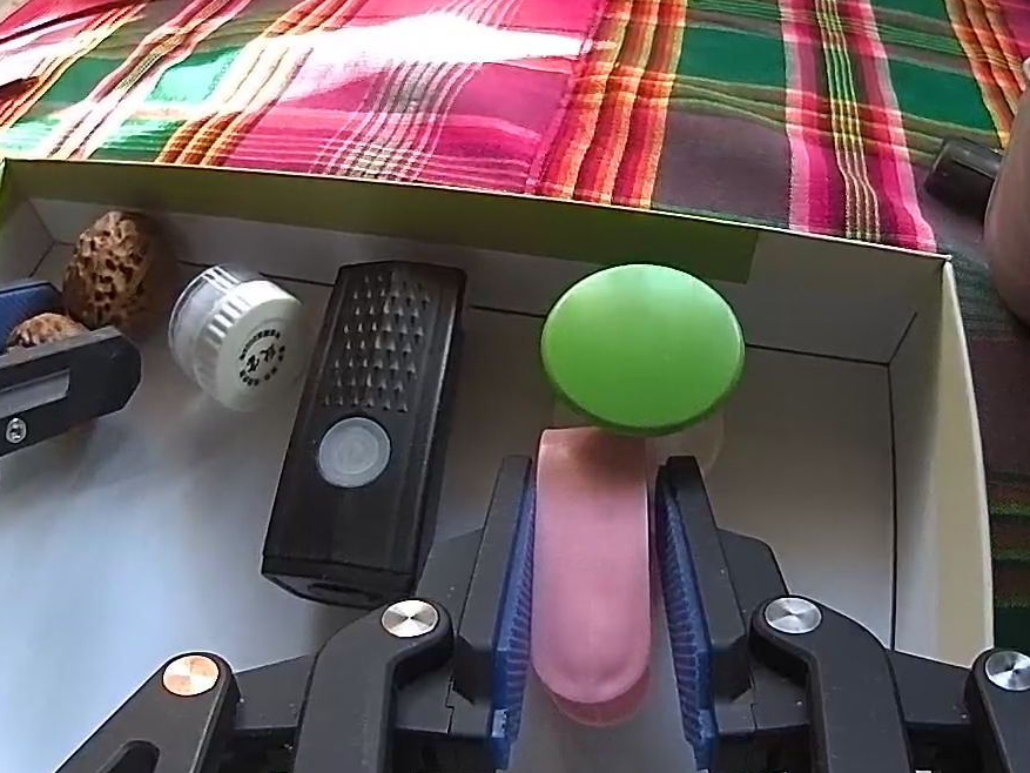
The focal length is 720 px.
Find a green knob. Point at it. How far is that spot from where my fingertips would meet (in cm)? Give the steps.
Where the fingertips would meet: at (598, 496), depth: about 12.9 cm
Green knob: at (639, 343), depth: about 11.6 cm
Forward = object depth - fingertip depth = 11.6 - 12.9 = -1.3 cm
Right of the fingertips: about 0.7 cm
Down from the fingertips: about -2.9 cm
Straight-line distance = sqrt(forward^2 + right^2 + down^2) = sqrt((-1.3)^2 + 0.7^2 + (-2.9)^2) = 3.3 cm
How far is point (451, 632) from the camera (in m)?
0.075
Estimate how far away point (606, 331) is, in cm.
11.8
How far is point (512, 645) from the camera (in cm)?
7.6
